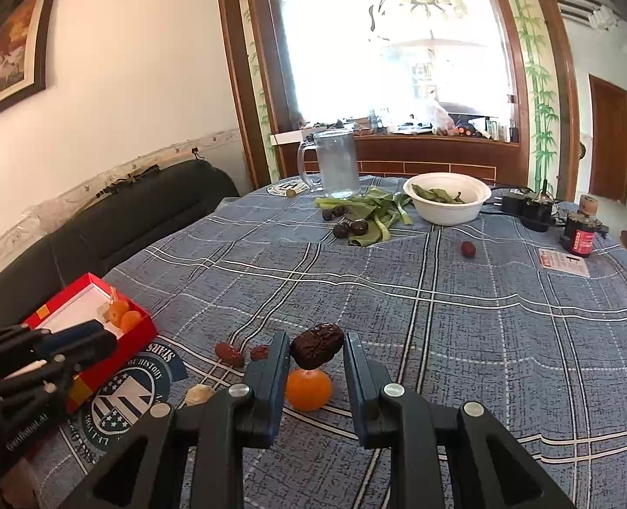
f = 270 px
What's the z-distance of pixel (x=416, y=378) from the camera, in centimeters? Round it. 17 cm or so.
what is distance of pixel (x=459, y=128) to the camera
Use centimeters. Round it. It's roughly 89 cm from the lens.
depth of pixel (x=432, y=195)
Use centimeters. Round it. Roughly 40 cm.
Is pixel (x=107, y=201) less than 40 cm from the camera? no
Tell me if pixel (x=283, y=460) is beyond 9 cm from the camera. yes
